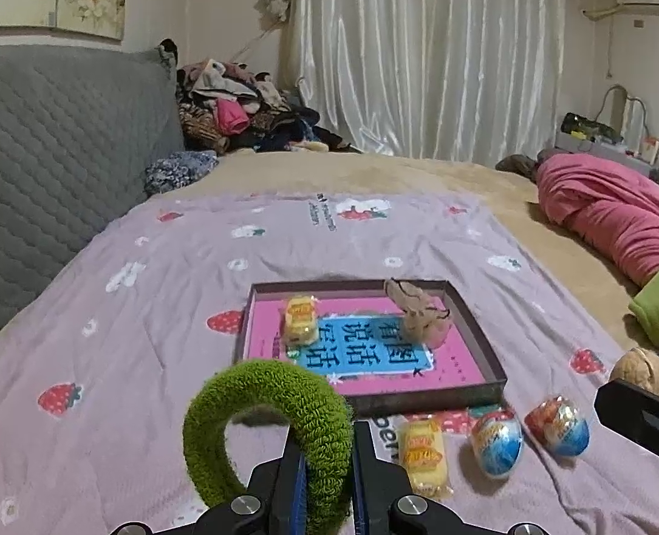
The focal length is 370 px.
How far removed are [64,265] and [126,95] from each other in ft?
2.388

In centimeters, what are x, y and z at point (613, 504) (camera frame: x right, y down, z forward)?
(28.7, 21.7, 23.4)

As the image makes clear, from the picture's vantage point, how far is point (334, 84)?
94.44 inches

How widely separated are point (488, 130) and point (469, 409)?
2865 millimetres

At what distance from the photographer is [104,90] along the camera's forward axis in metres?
0.961

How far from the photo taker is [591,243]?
33.37 inches

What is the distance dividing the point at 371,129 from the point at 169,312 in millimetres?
2327

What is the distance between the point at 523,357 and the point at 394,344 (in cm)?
18.2

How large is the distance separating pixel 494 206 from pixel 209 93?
1.510 m

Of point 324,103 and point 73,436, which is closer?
point 73,436

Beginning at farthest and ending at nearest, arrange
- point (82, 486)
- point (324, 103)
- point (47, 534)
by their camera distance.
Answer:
point (324, 103) → point (82, 486) → point (47, 534)

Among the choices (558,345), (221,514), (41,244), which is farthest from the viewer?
(41,244)

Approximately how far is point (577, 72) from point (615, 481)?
3.530 metres

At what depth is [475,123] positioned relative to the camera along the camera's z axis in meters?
2.648

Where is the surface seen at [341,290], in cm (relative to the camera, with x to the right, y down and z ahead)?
(1.7, 3.5, 56.8)

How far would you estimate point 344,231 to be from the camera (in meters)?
0.776

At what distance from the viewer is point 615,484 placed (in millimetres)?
253

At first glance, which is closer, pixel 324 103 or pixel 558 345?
pixel 558 345

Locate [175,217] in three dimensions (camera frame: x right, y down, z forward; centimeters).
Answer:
(-37.3, -13.4, 86.0)

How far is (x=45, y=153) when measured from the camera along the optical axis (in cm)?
67.5

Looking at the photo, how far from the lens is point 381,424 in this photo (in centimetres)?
36.5

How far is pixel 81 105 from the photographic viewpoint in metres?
0.833

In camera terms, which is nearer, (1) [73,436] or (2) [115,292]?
(1) [73,436]
